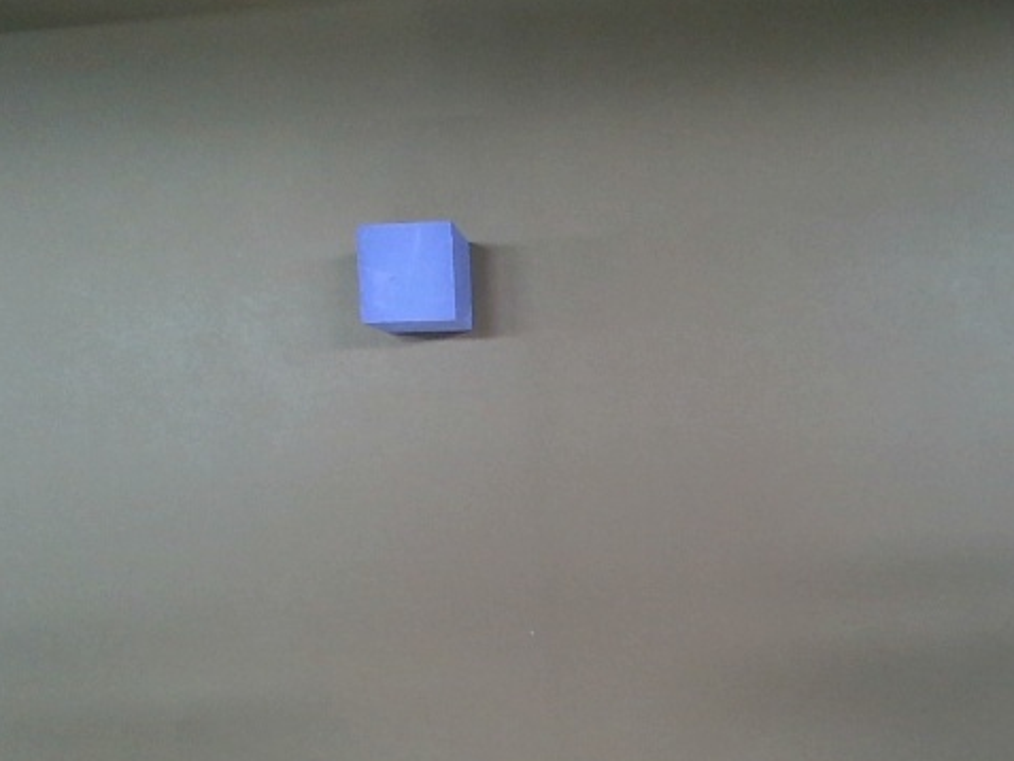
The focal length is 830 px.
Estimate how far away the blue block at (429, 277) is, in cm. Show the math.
Physical size ~ 6.9 cm
Edge pixels: (360, 277), (470, 277)
Apparent size = 470 - 360 = 110 px
Distance = focal length * physical size / apparent size = 830 * 6.9 / 110 = 52.1 cm
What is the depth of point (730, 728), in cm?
58.8
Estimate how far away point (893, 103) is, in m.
0.54
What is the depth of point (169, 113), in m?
0.56
